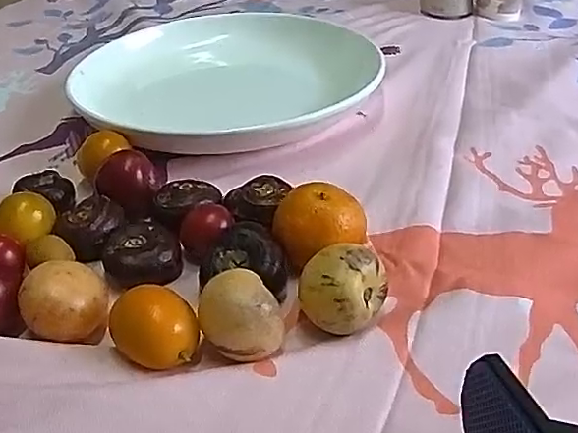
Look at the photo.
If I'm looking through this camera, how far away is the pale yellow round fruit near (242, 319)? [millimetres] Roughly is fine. 244 mm
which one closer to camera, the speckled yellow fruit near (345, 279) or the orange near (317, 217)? the speckled yellow fruit
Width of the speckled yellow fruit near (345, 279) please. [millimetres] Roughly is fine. 40 mm
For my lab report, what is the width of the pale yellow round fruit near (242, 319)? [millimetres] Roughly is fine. 33 mm
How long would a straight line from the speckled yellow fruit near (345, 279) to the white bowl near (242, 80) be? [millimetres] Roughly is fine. 299 mm
